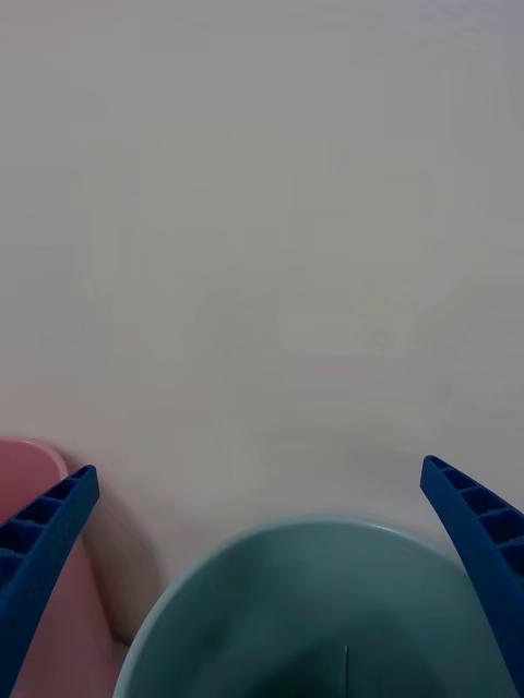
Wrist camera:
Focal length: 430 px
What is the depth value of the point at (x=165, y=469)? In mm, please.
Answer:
Depth: 273 mm.
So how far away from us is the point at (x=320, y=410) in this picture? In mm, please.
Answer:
The camera is 215 mm from the point at (x=320, y=410).
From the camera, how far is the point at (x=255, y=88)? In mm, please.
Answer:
The camera is 169 mm from the point at (x=255, y=88).
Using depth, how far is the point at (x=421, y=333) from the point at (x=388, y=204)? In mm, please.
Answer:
Around 56 mm, point to point.
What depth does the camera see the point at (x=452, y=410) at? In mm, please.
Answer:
Roughly 193 mm.
